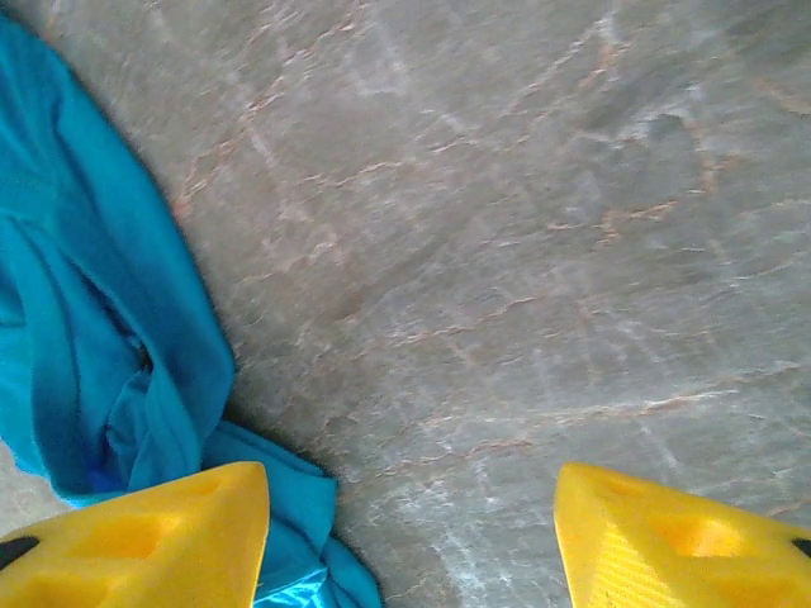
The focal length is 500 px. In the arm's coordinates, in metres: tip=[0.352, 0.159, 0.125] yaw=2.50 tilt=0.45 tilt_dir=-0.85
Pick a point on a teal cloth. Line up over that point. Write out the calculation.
Teal cloth: pixel (117, 361)
Going straight down, the gripper lands at: (534, 302)
Gap right in the image ≈ -0.199 m
Gap up in the image ≈ -0.053 m
Image right, in the arm's axes = (cos(yaw), sin(yaw)) = (cos(2.50), sin(2.50)) = (-0.801, 0.598)
Image up, in the arm's axes = (-sin(yaw), cos(yaw)) = (-0.598, -0.801)
Move = gap right × image right + gap up × image up = -0.199 × (-0.801, 0.598) + (-0.053) × (-0.598, -0.801) = (0.191, -0.077) m
New position = tip + move = (0.352, 0.159) + (0.191, -0.077) = (0.543, 0.082) m
Distance to move = √(0.191² + (-0.077)²) = 0.206 m
Lined up to begin with (within 0.02 m)? 0.206 ≥ 0.02, so no
